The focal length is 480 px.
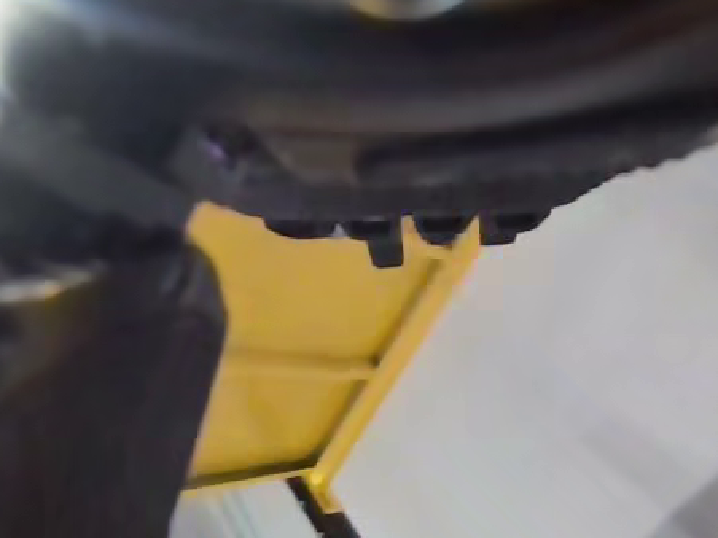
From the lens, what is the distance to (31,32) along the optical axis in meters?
0.05

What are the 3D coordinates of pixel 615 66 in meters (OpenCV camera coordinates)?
(0.026, -0.021, 0.052)

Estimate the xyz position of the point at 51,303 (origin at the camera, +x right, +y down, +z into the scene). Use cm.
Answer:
(-3.4, 0.4, 5.3)

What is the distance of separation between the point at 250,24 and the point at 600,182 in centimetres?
4.5

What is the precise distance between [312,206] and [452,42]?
0.076 feet

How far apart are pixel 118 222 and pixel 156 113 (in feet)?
0.05

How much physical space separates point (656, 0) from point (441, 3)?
0.119ft

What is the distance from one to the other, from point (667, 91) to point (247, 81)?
0.148 ft

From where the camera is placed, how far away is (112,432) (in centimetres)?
6.0

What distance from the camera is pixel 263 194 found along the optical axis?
59 mm

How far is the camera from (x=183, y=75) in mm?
50

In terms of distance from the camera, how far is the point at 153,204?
0.196 ft

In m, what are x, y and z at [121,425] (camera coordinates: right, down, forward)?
(-0.031, 0.020, 0.061)

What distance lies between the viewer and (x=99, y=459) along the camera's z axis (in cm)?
5.9

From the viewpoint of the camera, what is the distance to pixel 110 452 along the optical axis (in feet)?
0.20

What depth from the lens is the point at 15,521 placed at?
5.0 cm

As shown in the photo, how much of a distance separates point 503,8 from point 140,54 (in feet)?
0.12

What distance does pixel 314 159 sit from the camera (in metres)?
0.06
